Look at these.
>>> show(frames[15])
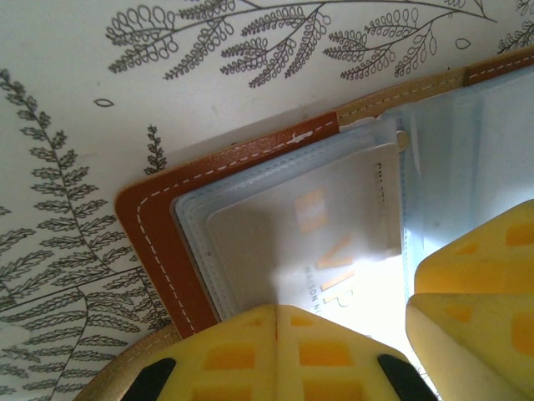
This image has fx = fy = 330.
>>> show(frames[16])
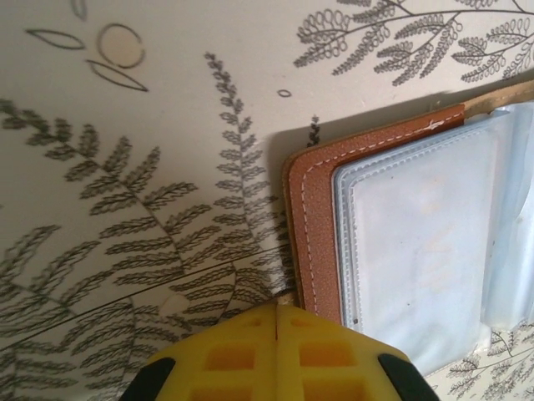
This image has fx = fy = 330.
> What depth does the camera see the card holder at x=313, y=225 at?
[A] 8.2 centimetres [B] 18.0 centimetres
A
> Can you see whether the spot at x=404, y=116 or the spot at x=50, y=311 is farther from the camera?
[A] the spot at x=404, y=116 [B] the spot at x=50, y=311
A
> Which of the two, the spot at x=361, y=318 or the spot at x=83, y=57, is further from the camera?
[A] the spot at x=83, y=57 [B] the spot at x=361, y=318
B
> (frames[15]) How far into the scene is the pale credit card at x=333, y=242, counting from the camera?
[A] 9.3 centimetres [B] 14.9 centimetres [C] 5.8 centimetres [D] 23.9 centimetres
A
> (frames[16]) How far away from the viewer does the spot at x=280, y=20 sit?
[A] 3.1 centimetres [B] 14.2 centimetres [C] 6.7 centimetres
C
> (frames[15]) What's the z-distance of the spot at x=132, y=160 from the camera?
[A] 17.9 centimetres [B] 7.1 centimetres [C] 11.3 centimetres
B
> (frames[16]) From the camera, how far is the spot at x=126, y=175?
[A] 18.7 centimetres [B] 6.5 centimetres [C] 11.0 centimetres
B
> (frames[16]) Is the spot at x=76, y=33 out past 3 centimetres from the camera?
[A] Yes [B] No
A
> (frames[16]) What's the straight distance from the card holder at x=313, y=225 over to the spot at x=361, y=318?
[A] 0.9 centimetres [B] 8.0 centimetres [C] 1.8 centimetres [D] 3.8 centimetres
D
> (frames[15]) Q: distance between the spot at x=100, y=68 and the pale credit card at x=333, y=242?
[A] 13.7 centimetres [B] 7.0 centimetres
B
